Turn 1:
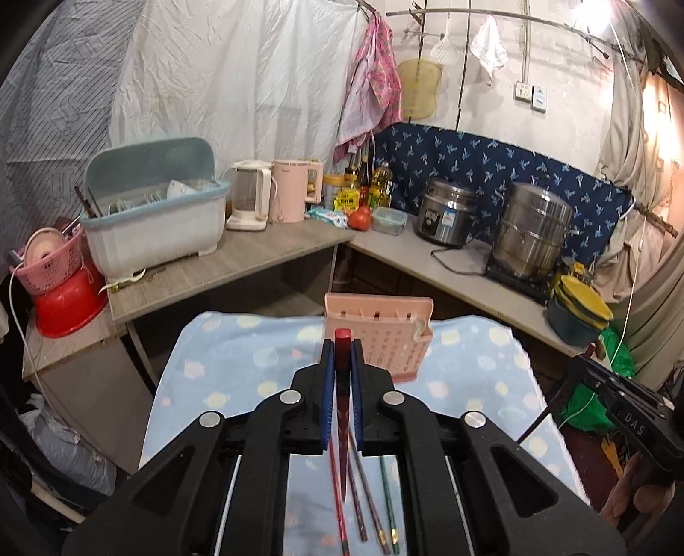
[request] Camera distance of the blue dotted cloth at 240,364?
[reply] The camera is 430 millimeters from the blue dotted cloth at 240,364.
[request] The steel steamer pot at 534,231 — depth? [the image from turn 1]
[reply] About 697 millimeters from the camera.
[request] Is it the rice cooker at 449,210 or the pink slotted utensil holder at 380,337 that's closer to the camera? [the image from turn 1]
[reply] I'd say the pink slotted utensil holder.
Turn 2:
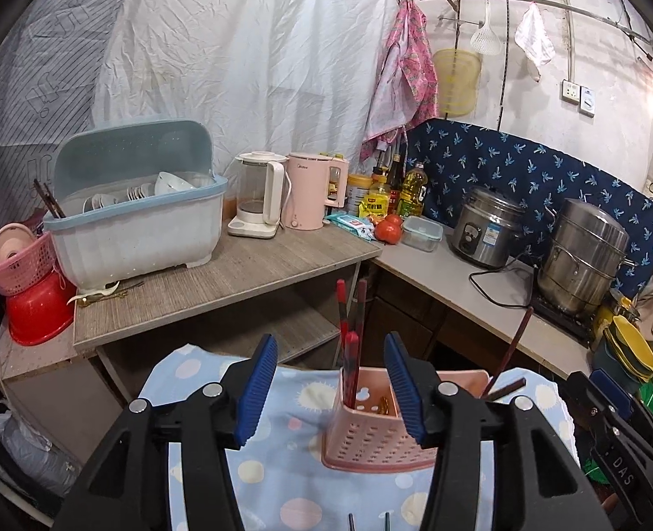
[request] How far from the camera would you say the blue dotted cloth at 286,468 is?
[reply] That's 264 millimeters.
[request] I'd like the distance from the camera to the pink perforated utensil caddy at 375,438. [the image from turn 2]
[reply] 233 millimeters.
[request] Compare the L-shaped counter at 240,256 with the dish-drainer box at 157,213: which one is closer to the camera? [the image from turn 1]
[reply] The dish-drainer box.
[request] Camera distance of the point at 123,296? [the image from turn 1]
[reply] 437 millimeters or so.
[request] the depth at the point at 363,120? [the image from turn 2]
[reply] Estimated at 1019 millimeters.
